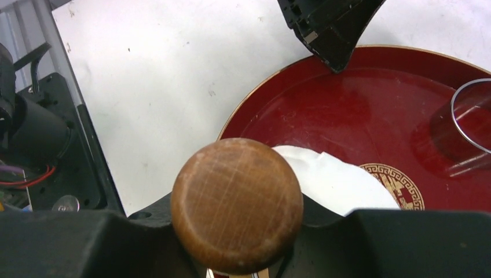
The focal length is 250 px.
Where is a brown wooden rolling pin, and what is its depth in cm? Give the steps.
Position in the image: (237, 200)
Endpoints: (195, 258), (278, 154)
Span in pixels = √((278 − 195)² + (258 − 154)²) = 133 px
True span ≈ 3.8 cm
Depth = focal length × true span / span in pixels = 250 × 3.8 / 133 = 7.1 cm
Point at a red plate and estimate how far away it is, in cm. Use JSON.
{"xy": [353, 114], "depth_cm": 25.3}
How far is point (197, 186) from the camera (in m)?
0.07
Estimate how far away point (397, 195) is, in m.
0.22
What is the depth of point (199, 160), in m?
0.08
